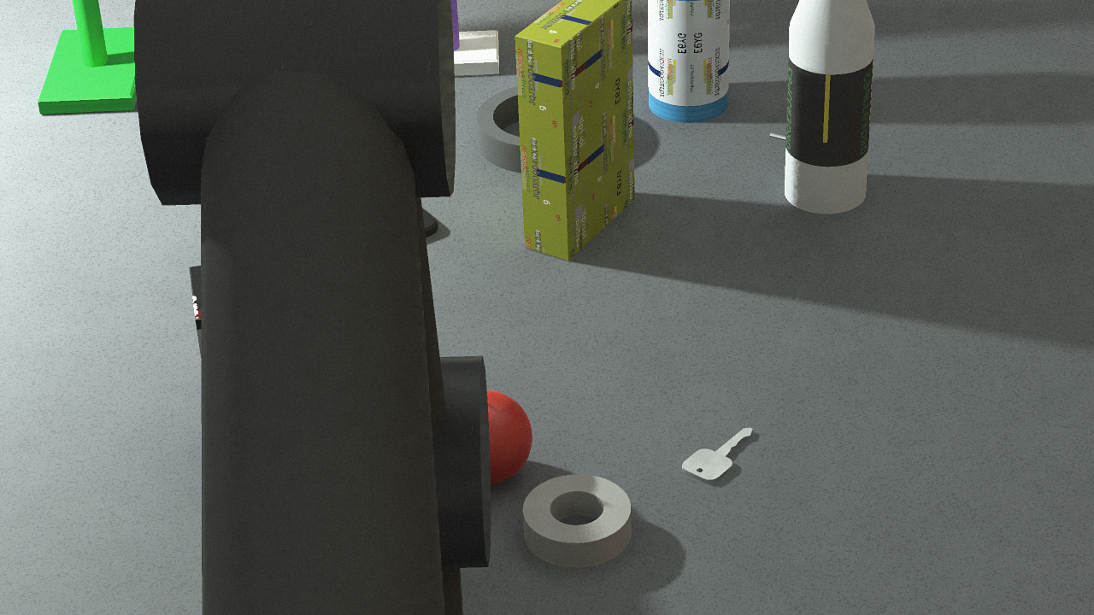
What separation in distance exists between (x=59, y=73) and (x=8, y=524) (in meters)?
0.563

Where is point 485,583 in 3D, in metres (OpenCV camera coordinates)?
(-0.036, 0.162, 1.299)

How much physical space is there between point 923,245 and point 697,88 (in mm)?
243

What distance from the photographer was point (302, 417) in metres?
0.719

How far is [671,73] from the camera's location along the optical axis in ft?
5.651

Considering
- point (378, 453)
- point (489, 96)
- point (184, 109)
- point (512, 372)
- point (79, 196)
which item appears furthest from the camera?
point (489, 96)

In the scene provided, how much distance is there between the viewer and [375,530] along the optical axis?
70.2cm

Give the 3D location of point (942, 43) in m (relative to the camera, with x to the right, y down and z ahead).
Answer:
(0.327, -0.219, 1.839)

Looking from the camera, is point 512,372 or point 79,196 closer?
point 512,372

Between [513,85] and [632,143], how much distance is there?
0.700ft

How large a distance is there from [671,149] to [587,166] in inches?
6.25

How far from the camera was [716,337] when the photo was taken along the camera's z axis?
1.498 m

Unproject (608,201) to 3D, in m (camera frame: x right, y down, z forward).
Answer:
(0.044, -0.077, 1.611)

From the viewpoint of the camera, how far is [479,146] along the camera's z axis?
1719 mm

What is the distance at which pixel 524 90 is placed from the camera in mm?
1524

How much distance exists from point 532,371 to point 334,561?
78.7 centimetres

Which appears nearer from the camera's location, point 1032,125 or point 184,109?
point 184,109

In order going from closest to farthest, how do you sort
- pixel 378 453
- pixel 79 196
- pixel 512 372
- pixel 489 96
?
pixel 378 453 < pixel 512 372 < pixel 79 196 < pixel 489 96

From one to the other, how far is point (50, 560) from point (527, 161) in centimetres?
44.3

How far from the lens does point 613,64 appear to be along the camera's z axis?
5.113ft

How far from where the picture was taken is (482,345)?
4.922 feet

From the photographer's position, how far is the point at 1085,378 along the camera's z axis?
1.446 metres

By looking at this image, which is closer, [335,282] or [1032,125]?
[335,282]
